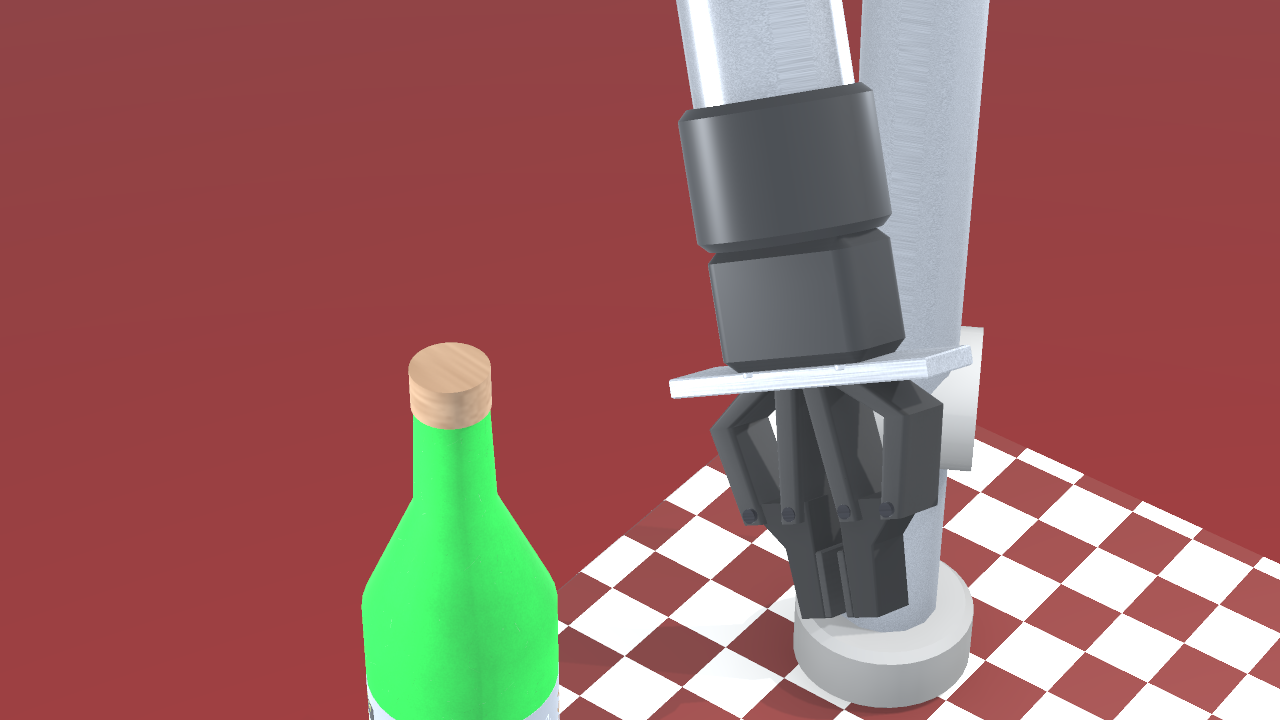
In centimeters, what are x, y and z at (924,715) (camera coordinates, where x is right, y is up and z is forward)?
(13.0, -16.3, 139.5)

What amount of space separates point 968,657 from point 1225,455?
147.1cm

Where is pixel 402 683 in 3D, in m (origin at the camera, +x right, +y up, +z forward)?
(-0.091, -0.124, 1.164)

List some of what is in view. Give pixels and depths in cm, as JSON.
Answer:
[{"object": "bottle", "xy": [458, 571], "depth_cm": 114.1}]

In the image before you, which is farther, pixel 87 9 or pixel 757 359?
pixel 87 9

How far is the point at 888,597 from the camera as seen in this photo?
901mm

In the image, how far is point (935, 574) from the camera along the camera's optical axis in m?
1.384

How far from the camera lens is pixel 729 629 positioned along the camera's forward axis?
4.725 feet

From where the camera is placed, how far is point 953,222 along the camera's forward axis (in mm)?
1226

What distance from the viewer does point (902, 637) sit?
1.385 m

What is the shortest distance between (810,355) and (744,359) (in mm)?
24

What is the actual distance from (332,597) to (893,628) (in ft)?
4.416

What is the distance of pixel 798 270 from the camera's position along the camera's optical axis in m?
0.887

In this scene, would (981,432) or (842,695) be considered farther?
(981,432)

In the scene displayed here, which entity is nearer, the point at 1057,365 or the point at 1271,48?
the point at 1057,365

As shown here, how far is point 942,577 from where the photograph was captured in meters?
1.418

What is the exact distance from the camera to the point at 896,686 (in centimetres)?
138.5

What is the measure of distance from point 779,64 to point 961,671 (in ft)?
1.937
